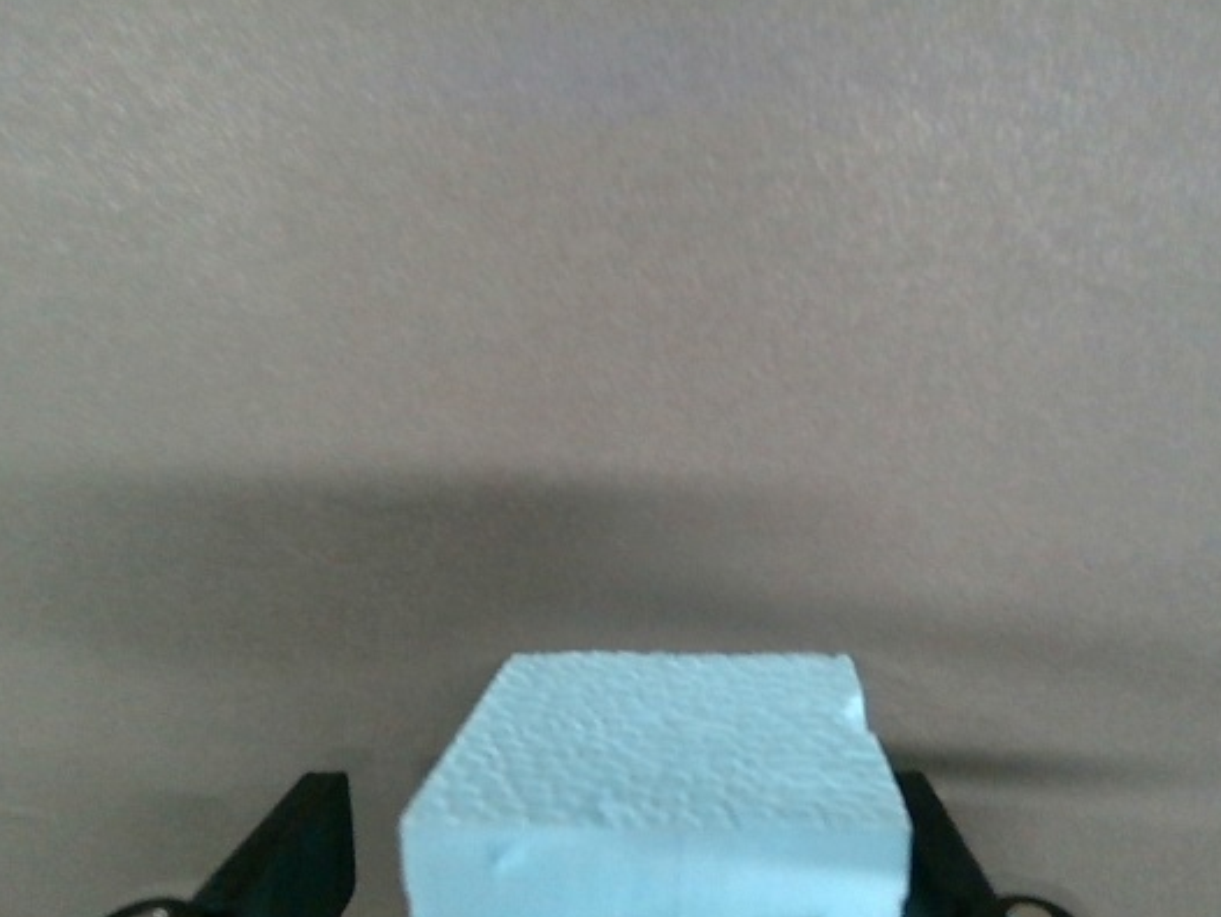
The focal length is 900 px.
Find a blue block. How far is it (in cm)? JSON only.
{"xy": [658, 843], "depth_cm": 10.3}
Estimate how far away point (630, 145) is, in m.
0.145
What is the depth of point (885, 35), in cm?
14.0
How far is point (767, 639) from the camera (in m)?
0.153
